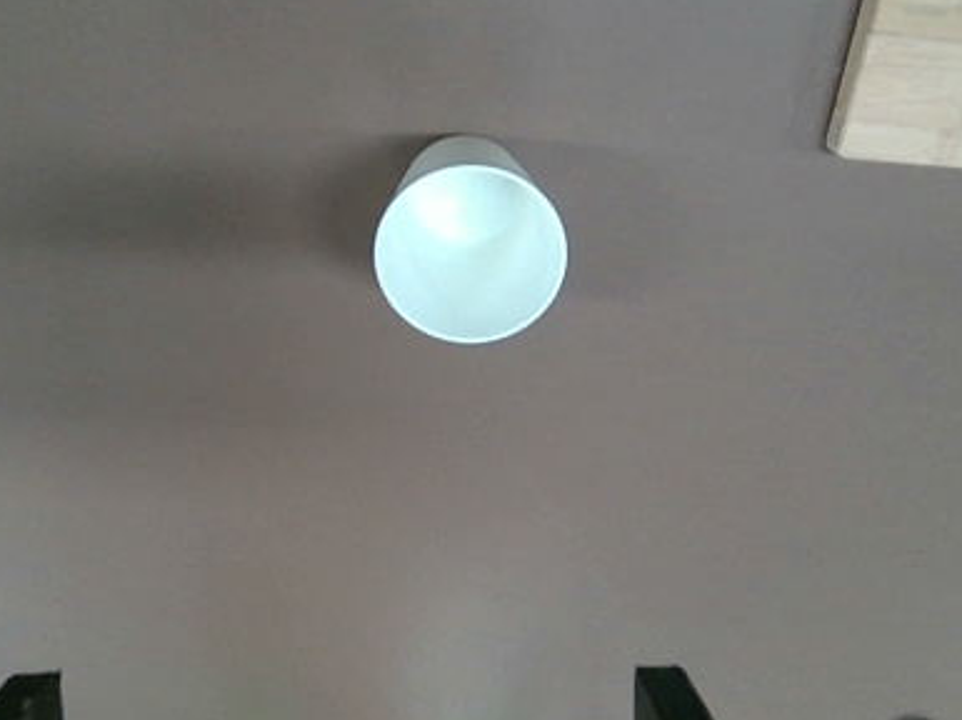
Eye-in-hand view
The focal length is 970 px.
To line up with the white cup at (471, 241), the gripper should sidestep right.
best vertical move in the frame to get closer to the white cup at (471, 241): up
